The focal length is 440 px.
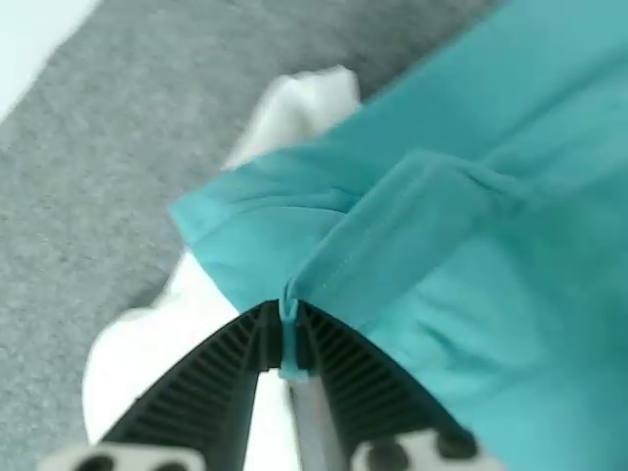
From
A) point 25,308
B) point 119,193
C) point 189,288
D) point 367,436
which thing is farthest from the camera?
point 25,308

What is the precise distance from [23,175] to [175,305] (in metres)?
0.187

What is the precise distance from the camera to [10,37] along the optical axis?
308 mm

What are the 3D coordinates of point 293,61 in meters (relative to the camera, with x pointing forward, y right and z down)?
(0.280, -0.011, -0.110)

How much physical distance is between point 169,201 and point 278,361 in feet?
0.707

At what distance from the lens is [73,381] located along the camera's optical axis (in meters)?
0.345

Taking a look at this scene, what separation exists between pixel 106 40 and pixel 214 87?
9.5 cm

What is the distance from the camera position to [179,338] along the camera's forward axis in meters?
0.271

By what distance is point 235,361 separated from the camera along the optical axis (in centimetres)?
10.3

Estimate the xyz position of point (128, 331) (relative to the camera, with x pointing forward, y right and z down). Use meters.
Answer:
(0.288, -0.119, 0.061)

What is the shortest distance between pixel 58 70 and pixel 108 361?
0.717 feet

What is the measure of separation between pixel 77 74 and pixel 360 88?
0.214 meters

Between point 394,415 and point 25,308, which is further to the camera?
point 25,308

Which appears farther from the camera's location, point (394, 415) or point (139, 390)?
point (139, 390)

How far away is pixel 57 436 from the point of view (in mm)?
354

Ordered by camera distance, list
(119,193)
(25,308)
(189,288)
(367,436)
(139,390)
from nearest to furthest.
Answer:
(367,436) → (189,288) → (139,390) → (119,193) → (25,308)

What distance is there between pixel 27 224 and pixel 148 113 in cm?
13.8

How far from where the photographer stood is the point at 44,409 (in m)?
0.356

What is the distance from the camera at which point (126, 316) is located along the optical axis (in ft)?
0.981

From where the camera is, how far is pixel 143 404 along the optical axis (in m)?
0.087

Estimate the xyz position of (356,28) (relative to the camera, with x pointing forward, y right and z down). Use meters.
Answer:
(0.267, 0.027, -0.125)

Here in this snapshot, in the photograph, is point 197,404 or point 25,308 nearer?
point 197,404

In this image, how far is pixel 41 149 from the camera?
1.122ft
